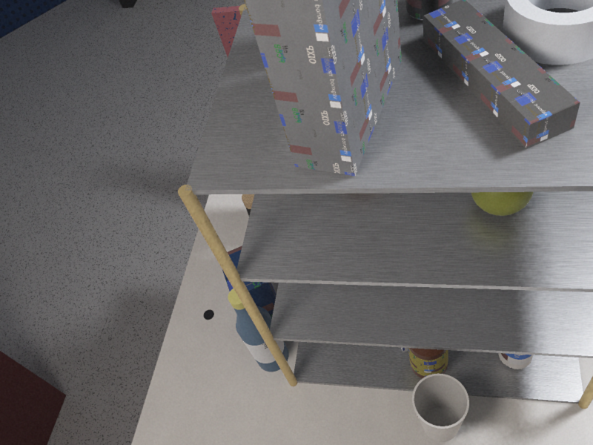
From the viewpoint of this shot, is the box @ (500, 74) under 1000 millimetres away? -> yep
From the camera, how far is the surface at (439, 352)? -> about 891 millimetres
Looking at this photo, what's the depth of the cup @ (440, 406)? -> about 940 millimetres
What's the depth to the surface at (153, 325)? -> about 1965 millimetres
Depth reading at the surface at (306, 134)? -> about 533 millimetres
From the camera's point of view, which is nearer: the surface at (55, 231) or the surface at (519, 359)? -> the surface at (519, 359)
